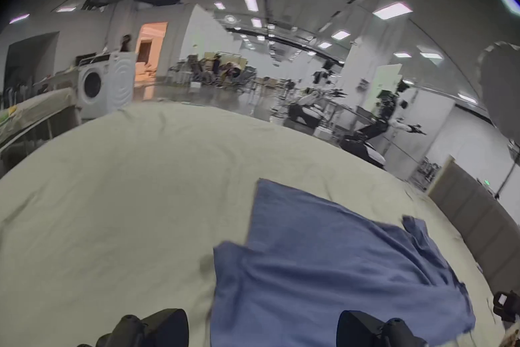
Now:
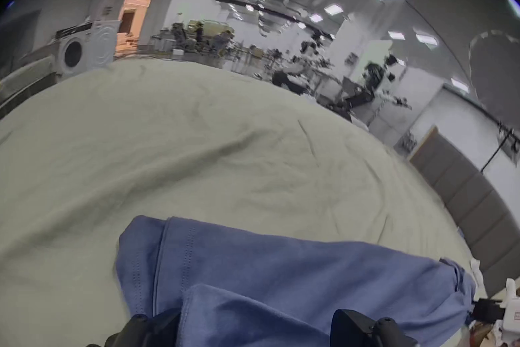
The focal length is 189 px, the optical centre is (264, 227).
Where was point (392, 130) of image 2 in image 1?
[408, 158]
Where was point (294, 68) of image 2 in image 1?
[308, 99]
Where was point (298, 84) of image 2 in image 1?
[313, 116]
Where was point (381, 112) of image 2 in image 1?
[396, 140]
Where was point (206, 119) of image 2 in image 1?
[238, 209]
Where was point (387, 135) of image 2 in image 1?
[403, 163]
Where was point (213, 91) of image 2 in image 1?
[238, 156]
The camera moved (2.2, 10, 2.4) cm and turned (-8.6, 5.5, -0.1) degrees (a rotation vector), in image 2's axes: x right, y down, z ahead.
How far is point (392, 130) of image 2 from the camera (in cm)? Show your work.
Match in image 1: (408, 158)
Lens distortion: too large to triangulate
Depth by eye: about 237.4 cm
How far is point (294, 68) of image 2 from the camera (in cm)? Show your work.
Match in image 1: (308, 99)
Lens distortion: too large to triangulate
Depth by eye: about 293.9 cm
